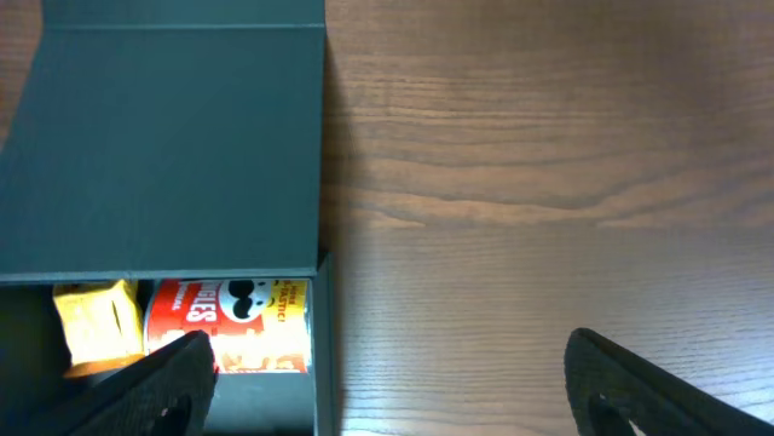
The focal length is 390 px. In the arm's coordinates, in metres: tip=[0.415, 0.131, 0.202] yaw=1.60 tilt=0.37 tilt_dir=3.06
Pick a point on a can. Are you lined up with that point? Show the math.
Can: pixel (248, 310)
Where the gripper would land: (372, 244)
Gap right in the image ≈ -0.077 m
Gap up in the image ≈ -0.032 m
Image right, in the arm's axes = (cos(yaw), sin(yaw)) = (cos(1.60), sin(1.60)) = (-0.029, 1.000)
Image up, in the arm's axes = (-sin(yaw), cos(yaw)) = (-1.000, -0.029)
Move = gap right × image right + gap up × image up = -0.077 × (-0.029, 1.000) + (-0.032) × (-1.000, -0.029) = (0.034, -0.076) m
Target = tip + move = (0.415, 0.131) + (0.034, -0.076) = (0.449, 0.055) m
Distance to move = √(0.034² + (-0.076)²) = 0.083 m
Lined up (within 0.02 m)? 0.083 ≥ 0.02, so no
